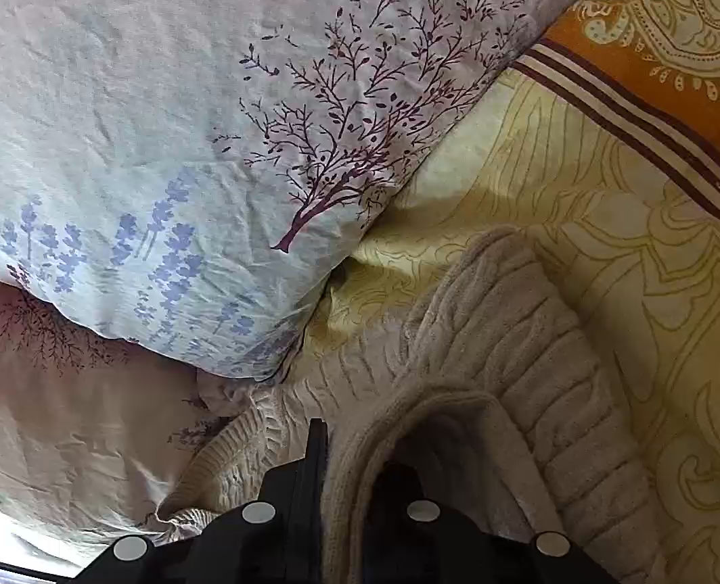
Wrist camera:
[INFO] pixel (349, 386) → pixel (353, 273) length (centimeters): 7
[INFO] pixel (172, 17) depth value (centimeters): 9
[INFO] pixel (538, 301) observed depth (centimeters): 10
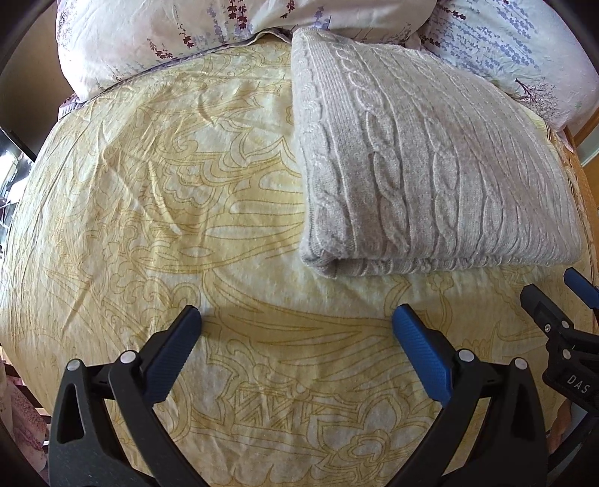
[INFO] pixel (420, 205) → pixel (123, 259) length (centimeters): 17
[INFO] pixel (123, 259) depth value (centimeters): 12
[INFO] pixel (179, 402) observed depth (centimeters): 9
